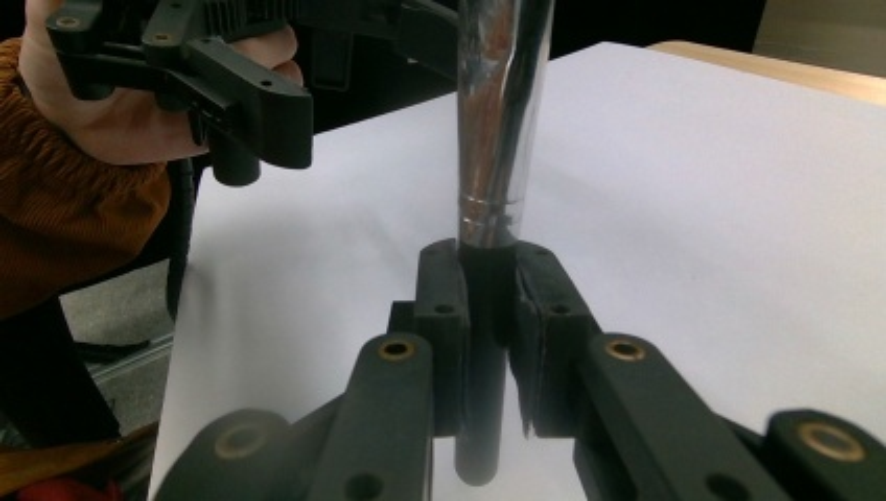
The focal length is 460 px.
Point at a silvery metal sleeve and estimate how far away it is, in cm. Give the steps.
Position in the image: (506, 26)
Edges: (461, 121), (534, 125)
Apparent span = sqrt((534 - 461)**2 + (125 - 121)**2) = 73 px
True span ~ 1.1 cm
Depth = focal length * true span / apparent span = 460 * 1.1 / 73 = 6.9 cm
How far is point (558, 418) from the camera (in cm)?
7.6
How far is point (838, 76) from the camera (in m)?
0.417
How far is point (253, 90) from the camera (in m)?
0.123
